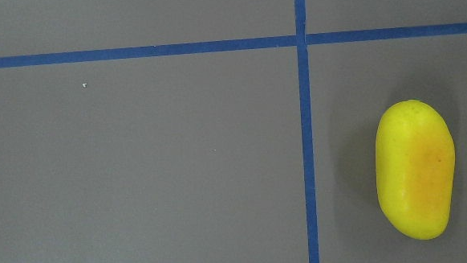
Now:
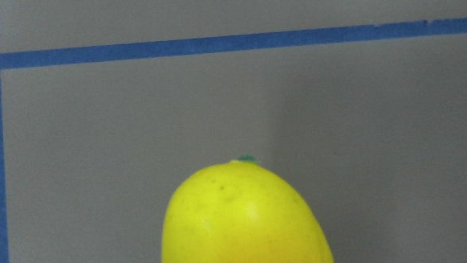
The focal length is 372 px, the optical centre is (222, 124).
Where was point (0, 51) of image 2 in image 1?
[307, 32]
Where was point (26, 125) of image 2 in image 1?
[326, 85]
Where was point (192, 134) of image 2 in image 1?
[441, 91]
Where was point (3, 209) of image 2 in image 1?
[309, 142]
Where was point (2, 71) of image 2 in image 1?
[308, 45]
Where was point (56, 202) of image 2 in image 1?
[346, 137]
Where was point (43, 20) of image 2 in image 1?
[338, 10]
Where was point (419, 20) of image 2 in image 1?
out of view
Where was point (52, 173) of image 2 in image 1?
[343, 118]
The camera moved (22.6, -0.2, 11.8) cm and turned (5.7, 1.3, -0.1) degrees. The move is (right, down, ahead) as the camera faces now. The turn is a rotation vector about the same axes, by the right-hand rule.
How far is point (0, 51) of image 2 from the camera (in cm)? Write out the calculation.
Same point in image 1: (307, 32)
Lens distortion: small
Without the rotation = (307, 32) rotated by (-5.7, -1.3, 0.1) degrees = (297, 71)
Disparity in x = 297 - 0 = 297 px
Pixels from centre = 297 - 222 = 75 px
Depth = (focal length · move right - pixels from centre · move ahead) / disparity = (372 · 22.6 - 75 · 11.8) / 297 = (8407.2 - 885) / 297 = 7522.2 / 297 = 25.3 cm
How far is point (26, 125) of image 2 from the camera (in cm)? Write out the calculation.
Same point in image 1: (326, 85)
Lens distortion: small
Without the rotation = (326, 85) rotated by (-5.7, -1.3, 0.1) degrees = (316, 122)
Disparity in x = 316 - 26 = 290 px
Pixels from centre = 316 - 222 = 94 px
Depth = (focal length · move right - pixels from centre · move ahead) / disparity = (372 · 22.6 - 94 · 11.8) / 290 = (8407.2 - 1109.2) / 290 = 7298 / 290 = 25.2 cm
